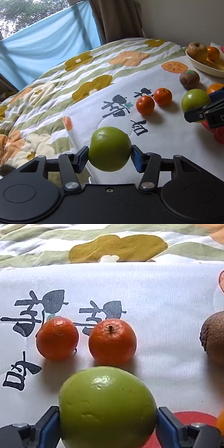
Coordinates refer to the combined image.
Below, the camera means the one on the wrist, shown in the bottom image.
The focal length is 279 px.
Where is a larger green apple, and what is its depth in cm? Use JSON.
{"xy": [107, 414], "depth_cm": 11.8}
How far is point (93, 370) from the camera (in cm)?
13.4
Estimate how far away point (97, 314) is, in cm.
27.0
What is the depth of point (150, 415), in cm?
12.6
